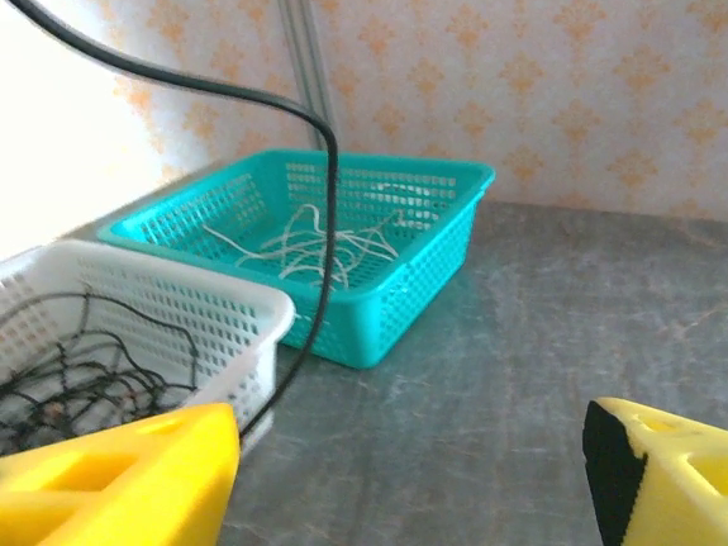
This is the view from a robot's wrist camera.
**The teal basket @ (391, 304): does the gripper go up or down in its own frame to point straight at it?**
down

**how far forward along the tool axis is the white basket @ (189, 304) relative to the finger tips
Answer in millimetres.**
277

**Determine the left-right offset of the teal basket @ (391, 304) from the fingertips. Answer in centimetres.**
1.1 left

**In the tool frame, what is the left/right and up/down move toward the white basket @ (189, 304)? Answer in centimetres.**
18.0 left / 15.3 down

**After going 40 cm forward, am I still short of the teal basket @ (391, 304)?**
no

